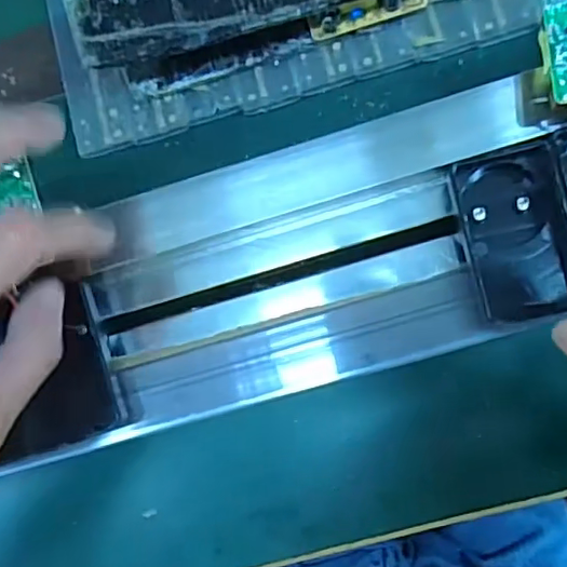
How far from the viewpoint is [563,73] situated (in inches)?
9.64

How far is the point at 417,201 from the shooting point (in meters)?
0.29

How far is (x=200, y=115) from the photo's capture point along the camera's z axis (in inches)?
13.95

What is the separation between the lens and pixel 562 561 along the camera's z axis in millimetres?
422

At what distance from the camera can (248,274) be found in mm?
298

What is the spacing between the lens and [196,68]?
1.149 feet

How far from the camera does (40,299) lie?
9.62 inches

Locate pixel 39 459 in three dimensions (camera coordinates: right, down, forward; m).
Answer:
(-0.110, 0.079, 0.272)

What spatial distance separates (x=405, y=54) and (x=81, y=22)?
17.5cm

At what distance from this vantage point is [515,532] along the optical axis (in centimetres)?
43.1

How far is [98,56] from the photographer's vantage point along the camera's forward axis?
323 mm

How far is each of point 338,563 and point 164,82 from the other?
335 mm

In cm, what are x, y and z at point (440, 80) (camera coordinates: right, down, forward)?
(8.8, -11.4, 34.9)

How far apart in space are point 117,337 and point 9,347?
0.07 metres

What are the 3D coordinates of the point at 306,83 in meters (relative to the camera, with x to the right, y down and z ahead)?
(0.012, -0.112, 0.347)
